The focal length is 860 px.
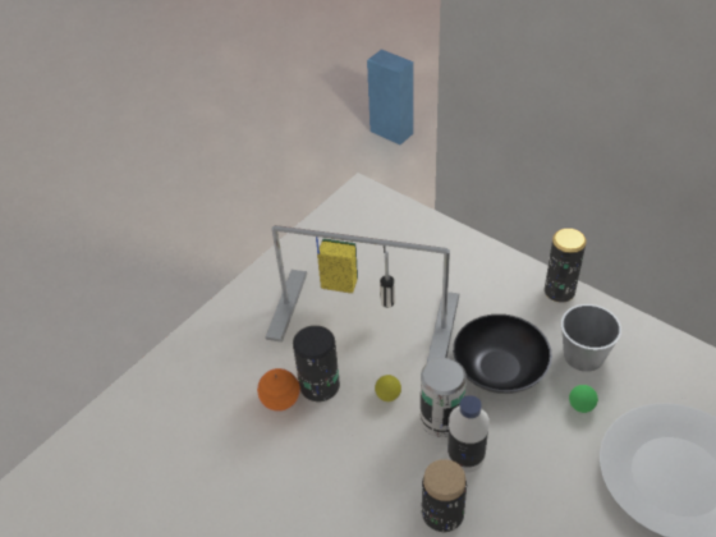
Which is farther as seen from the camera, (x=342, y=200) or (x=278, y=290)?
(x=342, y=200)

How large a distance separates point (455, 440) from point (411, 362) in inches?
8.56

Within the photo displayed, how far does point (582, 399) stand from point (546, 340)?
115 millimetres

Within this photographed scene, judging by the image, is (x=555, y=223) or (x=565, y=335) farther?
(x=555, y=223)

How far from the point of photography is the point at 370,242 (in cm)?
133.9

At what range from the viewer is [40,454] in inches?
52.44

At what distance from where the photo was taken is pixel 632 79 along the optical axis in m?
1.56

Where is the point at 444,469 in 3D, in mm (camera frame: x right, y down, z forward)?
(116, 272, 1167)

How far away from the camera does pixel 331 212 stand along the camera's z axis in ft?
5.50

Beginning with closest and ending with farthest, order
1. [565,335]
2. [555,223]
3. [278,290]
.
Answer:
[565,335] < [278,290] < [555,223]

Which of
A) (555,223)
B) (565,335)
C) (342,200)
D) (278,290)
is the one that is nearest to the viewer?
(565,335)

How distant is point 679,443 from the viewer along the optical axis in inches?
51.09

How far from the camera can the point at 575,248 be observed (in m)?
1.40

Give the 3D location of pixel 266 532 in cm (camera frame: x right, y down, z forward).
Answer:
(-13.2, 38.0, 123.0)

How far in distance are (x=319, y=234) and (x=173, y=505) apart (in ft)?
1.53

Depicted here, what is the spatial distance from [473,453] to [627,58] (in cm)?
77.0

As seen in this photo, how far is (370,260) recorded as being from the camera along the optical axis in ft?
5.20

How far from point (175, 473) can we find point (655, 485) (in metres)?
0.71

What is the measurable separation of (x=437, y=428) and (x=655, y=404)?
331mm

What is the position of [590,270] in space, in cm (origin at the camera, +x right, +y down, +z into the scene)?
(51.5, 0.4, 193.4)

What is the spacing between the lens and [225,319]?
59.21 inches

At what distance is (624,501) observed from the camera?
1221 mm
